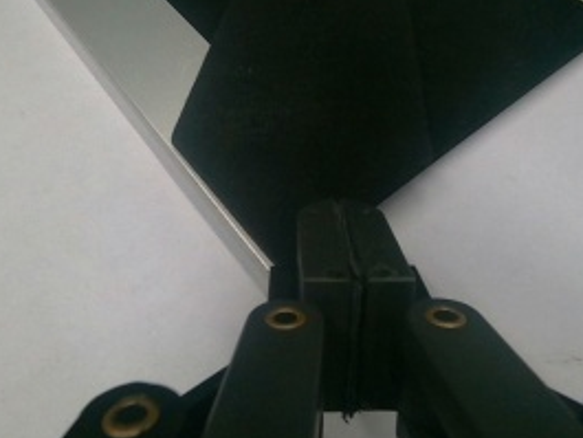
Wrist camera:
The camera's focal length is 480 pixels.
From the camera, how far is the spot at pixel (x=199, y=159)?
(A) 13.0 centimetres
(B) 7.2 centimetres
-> A
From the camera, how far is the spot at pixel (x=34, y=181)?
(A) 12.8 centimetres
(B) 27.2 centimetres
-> A
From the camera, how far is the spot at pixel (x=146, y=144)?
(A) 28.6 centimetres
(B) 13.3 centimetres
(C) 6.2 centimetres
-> B
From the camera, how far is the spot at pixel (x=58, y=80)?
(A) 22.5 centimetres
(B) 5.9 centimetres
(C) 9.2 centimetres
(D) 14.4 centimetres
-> D
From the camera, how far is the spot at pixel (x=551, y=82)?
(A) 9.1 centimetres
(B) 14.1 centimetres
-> B
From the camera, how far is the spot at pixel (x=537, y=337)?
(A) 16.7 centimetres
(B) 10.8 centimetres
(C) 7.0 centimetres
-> B
